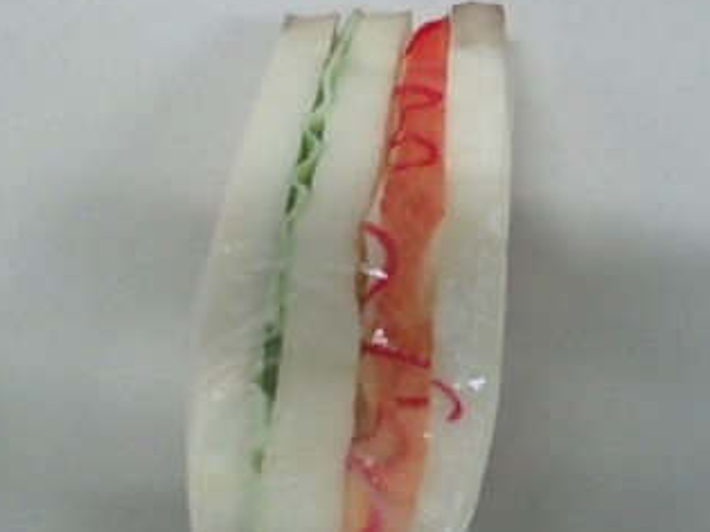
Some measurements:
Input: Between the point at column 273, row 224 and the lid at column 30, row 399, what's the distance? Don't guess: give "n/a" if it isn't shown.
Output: n/a
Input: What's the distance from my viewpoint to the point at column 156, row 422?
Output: 0.224 meters
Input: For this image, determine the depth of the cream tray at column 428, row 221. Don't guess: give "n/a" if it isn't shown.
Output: n/a
